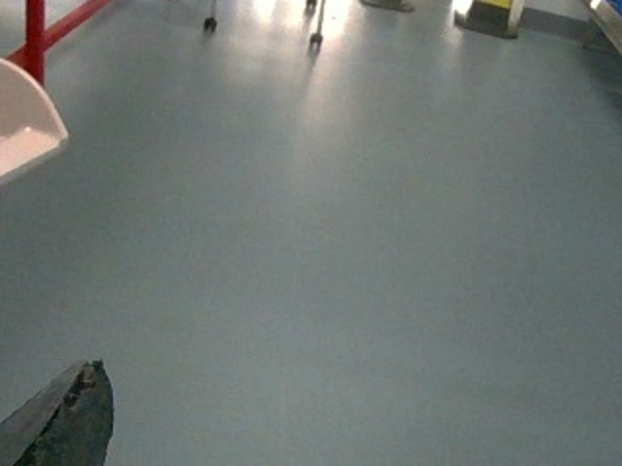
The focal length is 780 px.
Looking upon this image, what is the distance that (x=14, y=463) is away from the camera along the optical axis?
0.263 ft

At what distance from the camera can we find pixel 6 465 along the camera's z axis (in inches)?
3.14

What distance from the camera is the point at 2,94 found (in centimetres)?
33.9

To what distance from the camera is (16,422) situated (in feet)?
0.288
